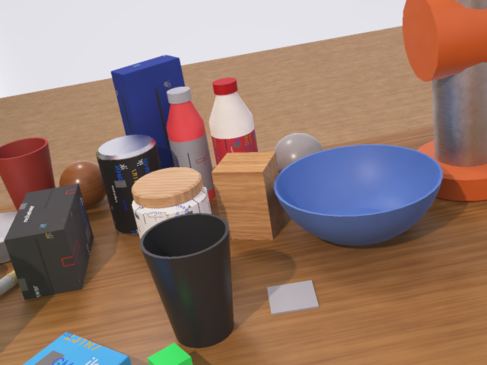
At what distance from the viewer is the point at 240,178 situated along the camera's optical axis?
74.3 cm

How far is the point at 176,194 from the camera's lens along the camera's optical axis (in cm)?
69.6

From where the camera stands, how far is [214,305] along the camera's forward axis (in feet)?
1.929

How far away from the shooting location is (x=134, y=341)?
2.072 ft

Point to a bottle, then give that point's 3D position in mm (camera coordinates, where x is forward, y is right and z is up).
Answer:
[189, 137], at (846, -69, 58)

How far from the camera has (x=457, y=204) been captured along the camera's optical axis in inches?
30.64

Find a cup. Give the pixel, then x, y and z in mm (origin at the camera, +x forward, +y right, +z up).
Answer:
(26, 167), at (870, -285, 19)

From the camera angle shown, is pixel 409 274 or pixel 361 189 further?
pixel 361 189

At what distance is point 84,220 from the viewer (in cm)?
80.3

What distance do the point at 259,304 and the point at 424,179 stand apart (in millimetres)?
250

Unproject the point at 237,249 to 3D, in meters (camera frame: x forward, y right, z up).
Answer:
(0.760, -0.007, -0.077)

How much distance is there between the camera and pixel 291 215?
0.715 metres

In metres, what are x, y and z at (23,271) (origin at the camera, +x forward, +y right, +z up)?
(0.716, -0.237, -0.097)

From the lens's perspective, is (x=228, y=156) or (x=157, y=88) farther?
(x=157, y=88)

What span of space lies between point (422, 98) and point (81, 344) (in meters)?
3.355

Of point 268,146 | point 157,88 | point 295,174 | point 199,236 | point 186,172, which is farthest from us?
point 268,146

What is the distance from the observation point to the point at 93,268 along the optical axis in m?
0.772

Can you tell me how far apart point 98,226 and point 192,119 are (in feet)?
0.618

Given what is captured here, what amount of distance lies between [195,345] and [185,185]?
179 millimetres
